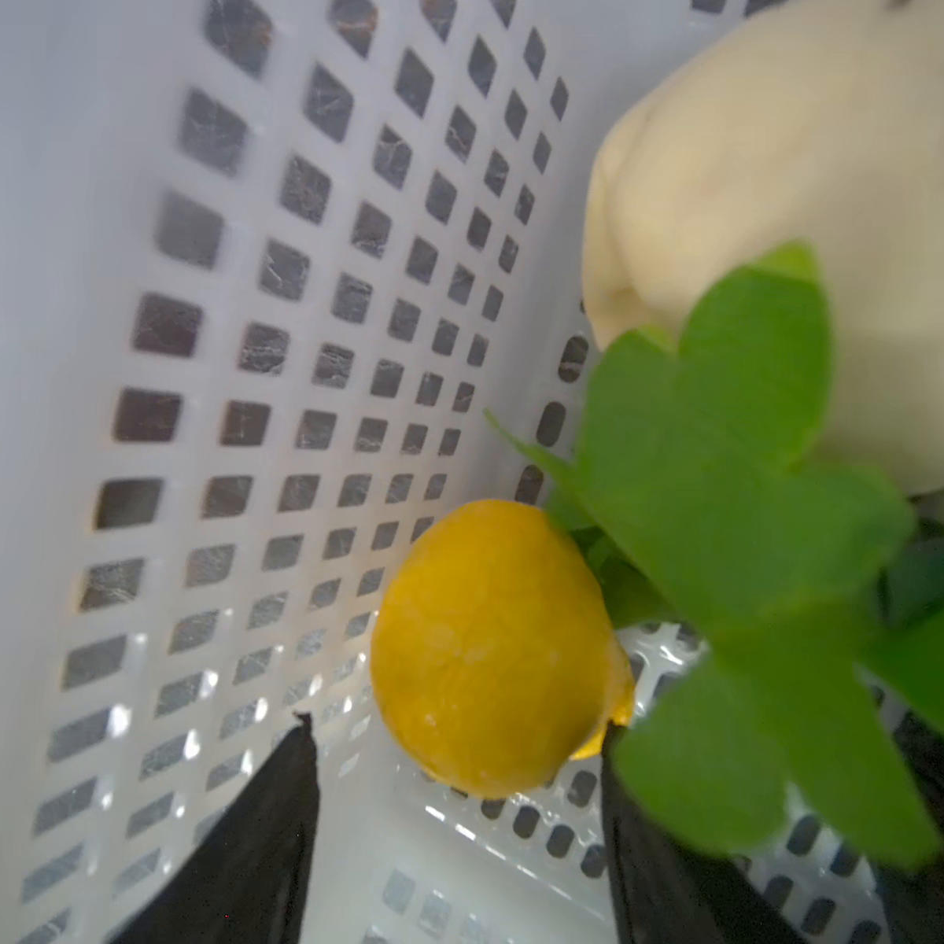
Pushing the cream cabbage away from the yellow lemon: right or left, camera view?
right
Is pulling the yellow lemon to the right in the photo a way to move it away from the cream cabbage?
no
If someone wrongly assumed the cream cabbage and the yellow lemon were equally far from the camera, would they underestimate or overestimate how big the yellow lemon is compared with the cream cabbage?
underestimate
If a cord tied at the lens exactly reached the cream cabbage, would it be too short for the yellow lemon?
yes
